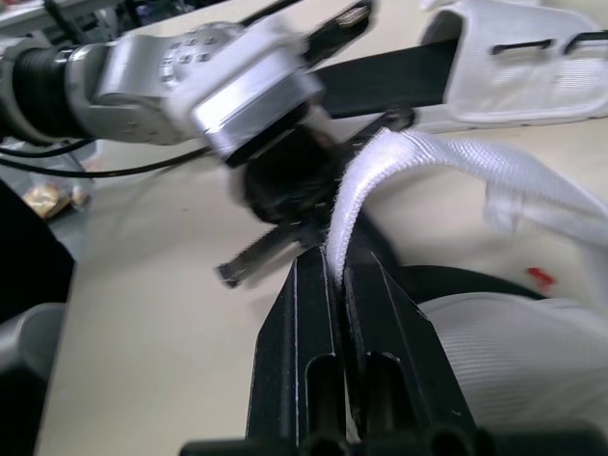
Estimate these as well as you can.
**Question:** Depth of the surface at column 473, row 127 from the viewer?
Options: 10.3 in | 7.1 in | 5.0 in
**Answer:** 10.3 in

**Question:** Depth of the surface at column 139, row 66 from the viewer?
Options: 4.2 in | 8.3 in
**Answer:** 8.3 in

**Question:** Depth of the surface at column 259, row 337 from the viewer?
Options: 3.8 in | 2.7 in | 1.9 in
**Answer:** 2.7 in

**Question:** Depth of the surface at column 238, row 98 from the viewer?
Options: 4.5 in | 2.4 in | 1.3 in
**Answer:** 4.5 in

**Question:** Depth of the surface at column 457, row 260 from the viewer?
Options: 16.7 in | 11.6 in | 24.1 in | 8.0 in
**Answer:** 8.0 in

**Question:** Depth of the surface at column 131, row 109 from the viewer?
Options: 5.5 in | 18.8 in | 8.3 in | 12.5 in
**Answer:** 8.3 in

